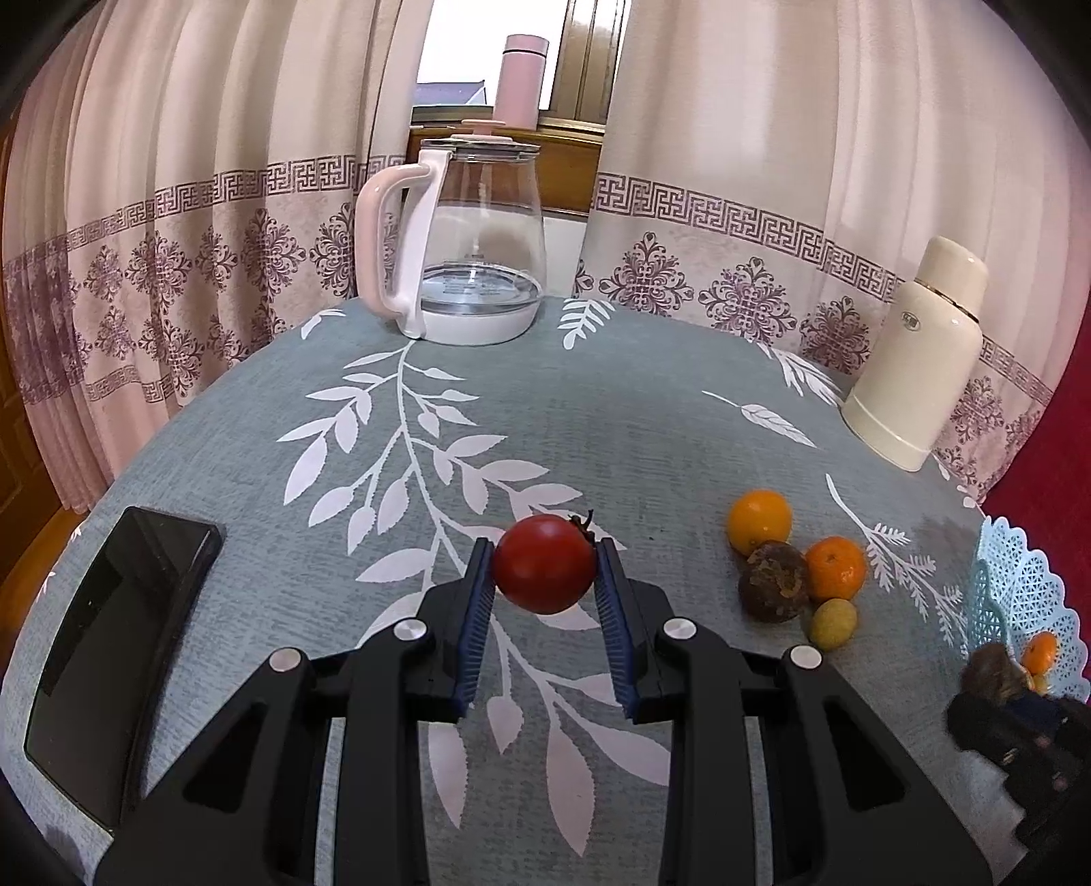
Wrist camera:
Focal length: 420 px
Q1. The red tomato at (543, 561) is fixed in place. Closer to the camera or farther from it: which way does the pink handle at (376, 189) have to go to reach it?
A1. Closer

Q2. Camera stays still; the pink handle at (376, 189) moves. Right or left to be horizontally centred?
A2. Right

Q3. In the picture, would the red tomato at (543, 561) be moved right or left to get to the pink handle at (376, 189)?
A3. Left

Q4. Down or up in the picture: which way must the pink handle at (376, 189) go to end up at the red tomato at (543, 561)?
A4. Down

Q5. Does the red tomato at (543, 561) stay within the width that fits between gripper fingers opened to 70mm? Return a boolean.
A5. True

